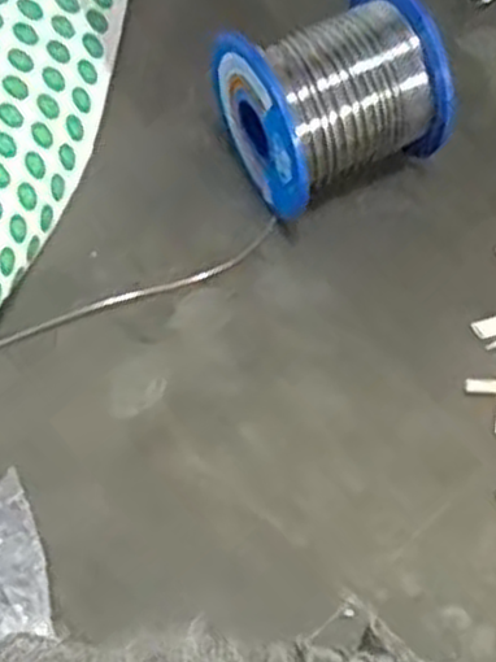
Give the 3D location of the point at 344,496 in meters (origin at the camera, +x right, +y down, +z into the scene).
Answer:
(0.032, 0.054, 0.311)

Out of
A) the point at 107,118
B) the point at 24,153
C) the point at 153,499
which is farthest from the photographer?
the point at 107,118

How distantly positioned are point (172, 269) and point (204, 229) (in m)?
0.020

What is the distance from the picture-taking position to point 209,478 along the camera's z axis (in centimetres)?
31.5

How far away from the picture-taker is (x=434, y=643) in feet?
0.940

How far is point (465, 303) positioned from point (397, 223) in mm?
41

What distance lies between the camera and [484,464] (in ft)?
1.034

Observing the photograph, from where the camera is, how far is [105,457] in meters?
0.319

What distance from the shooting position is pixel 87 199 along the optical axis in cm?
36.9

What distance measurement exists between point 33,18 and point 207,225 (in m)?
0.099

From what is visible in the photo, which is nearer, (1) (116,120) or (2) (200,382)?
(2) (200,382)

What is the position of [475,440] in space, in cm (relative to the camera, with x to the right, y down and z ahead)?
(7.6, 3.7, 32.0)

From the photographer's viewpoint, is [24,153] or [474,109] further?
[474,109]

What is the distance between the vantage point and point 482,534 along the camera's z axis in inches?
11.98

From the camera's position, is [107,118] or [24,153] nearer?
[24,153]

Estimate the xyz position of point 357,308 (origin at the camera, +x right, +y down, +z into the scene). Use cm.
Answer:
(3.9, -0.7, 34.7)

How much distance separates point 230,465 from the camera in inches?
12.49

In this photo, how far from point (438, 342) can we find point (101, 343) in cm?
11.7

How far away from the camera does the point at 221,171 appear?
0.375 meters

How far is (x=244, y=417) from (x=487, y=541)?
90 mm

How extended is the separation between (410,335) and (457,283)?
27 mm

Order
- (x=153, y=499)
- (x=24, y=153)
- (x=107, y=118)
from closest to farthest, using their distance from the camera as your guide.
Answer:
(x=153, y=499), (x=24, y=153), (x=107, y=118)

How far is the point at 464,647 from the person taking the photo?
0.286 metres
